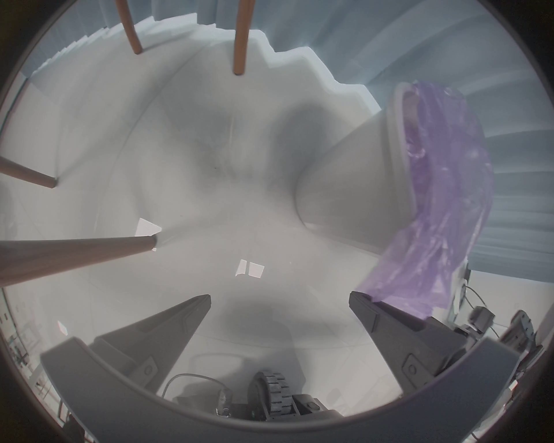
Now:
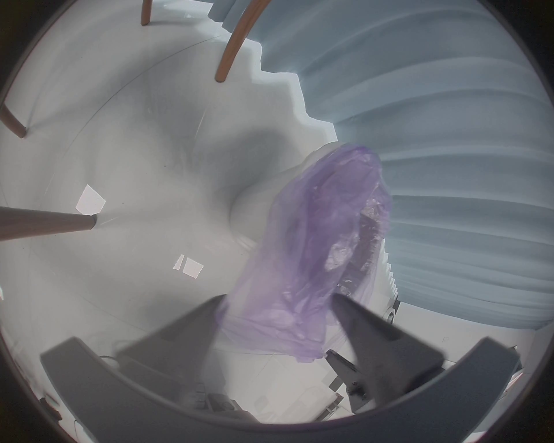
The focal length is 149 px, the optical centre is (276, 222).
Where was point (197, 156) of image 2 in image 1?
[243, 150]
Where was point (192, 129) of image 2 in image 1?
[229, 126]
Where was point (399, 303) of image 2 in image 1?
[470, 272]
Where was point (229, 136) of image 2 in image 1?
[269, 123]
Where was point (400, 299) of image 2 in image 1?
[470, 267]
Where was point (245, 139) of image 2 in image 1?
[286, 122]
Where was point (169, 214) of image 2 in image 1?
[230, 217]
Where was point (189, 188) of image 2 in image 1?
[245, 185]
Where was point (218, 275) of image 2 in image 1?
[293, 271]
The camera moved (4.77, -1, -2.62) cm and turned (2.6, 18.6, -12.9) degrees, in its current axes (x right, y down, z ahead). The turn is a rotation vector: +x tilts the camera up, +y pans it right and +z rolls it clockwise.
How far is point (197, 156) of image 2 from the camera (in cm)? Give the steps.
Same point in image 1: (243, 150)
Lens distortion: too large to triangulate
Estimated depth: about 27.6 cm
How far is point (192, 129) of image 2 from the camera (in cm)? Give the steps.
Same point in image 1: (229, 126)
Lens distortion: too large to triangulate
Estimated depth: about 26.2 cm
